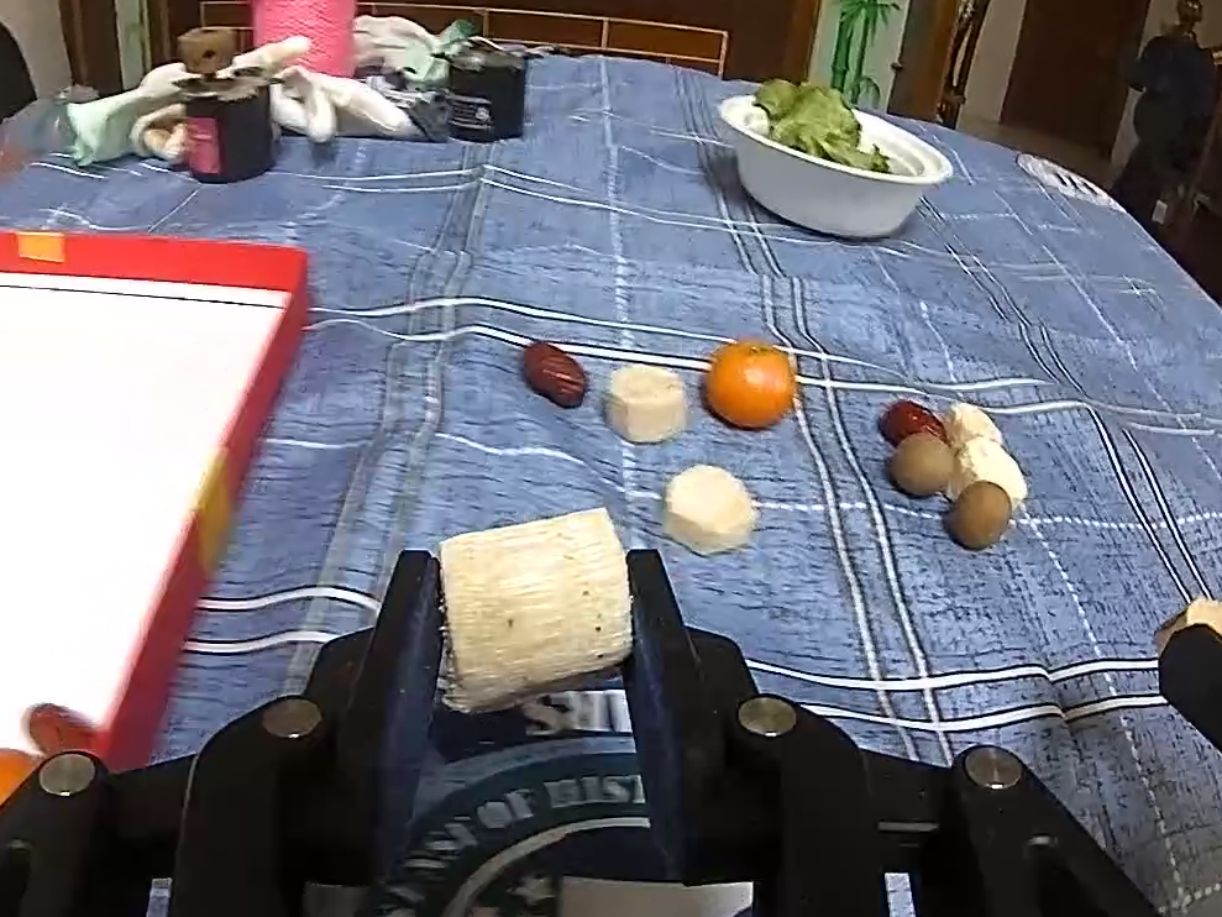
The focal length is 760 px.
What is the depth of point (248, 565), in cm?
20.2
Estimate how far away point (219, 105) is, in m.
0.40
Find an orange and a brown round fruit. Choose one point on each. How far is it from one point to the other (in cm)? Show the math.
Orange: pixel (751, 380), depth: about 26.1 cm
Brown round fruit: pixel (923, 462), depth: about 23.7 cm
Difference in the image plane: about 6.5 cm
Depth difference = 26.1 - 23.7 = 2.4 cm
Distance = sqrt(difference in the image plane^2 + depth difference^2) = sqrt(6.5^2 + 2.4^2) = 6.9 cm
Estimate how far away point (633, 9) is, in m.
1.14
